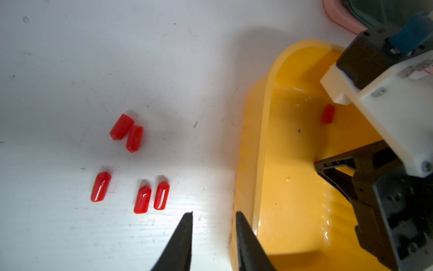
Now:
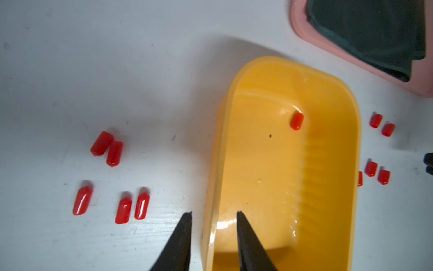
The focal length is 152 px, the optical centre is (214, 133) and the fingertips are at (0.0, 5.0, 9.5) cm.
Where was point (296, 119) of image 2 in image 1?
[327, 112]
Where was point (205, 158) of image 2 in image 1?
[227, 147]
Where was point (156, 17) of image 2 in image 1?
out of view
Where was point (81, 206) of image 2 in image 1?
[99, 192]
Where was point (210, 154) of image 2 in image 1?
[233, 144]
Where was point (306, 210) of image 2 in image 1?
[339, 210]
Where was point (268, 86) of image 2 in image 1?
[301, 74]
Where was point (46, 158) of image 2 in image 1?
[63, 140]
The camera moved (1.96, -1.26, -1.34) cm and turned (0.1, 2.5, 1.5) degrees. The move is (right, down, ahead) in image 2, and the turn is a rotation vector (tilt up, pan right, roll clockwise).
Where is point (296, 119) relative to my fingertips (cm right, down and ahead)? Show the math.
Match in image 1: (327, 112)
Lens distortion: small
With the camera's turn undone = (327, 112) rotated by (-0.1, -2.5, -1.5) degrees = (316, 110)
Parallax in x = 316 - 296 = 20 px
Pixels from centre = 316 - 214 = 102 px
Depth = (focal length * move right - pixels from centre * move ahead) / parallax = (152 * 1.96 - 102 * (-1.34)) / 20 = (297.92 - (-136.68)) / 20 = 434.6 / 20 = 21.7 cm
Right of the camera: about 11.7 cm
Down from the camera: about -1.8 cm
Offset = (right, down, depth) - fingertips = (11.7, -1.8, 21.7) - (0.0, 5.0, 9.5) = (11.7, -6.8, 12.2) cm
Would closing now pinch that exact spot? no
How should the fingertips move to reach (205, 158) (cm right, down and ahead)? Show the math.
Match in image 1: (227, 147)
Lens distortion: small
With the camera's turn undone = (227, 147) rotated by (-0.1, -2.5, -1.5) degrees = (221, 147)
Parallax in x = 221 - 205 = 16 px
Pixels from centre = 221 - 214 = 7 px
Depth = (focal length * move right - pixels from centre * move ahead) / parallax = (152 * 1.96 - 7 * (-1.34)) / 16 = (297.92 - (-9.38)) / 16 = 307.3 / 16 = 19.2 cm
Right of the camera: about -1.2 cm
Down from the camera: about 3.0 cm
Offset = (right, down, depth) - fingertips = (-1.2, 3.0, 19.2) - (0.0, 5.0, 9.5) = (-1.2, -2.0, 9.7) cm
Would closing now pinch that exact spot? no
